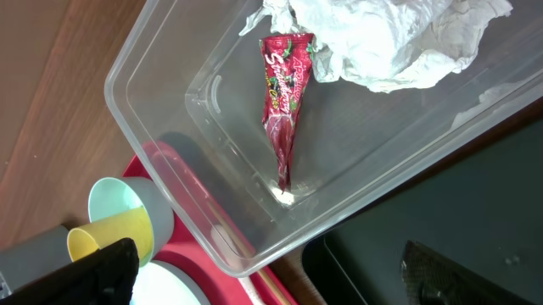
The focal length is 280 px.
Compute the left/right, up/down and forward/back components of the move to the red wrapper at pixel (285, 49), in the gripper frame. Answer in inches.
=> right by 0.5 inches; up by 2.1 inches; forward by 6.5 inches
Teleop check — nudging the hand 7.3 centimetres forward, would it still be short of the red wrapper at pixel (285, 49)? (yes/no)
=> yes
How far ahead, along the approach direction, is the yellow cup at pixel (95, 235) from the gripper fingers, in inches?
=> 5.8 inches
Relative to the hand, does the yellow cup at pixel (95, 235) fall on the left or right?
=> left
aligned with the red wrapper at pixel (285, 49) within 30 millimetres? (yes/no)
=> no
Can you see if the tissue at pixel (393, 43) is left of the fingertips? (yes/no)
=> no
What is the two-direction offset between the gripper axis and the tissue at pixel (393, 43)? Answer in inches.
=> right by 2.7 inches; up by 2.5 inches
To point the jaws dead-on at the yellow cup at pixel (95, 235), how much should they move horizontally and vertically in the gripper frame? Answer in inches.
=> left by 7.1 inches; down by 4.9 inches
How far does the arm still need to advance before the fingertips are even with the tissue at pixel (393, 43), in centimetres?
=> 9.4 centimetres
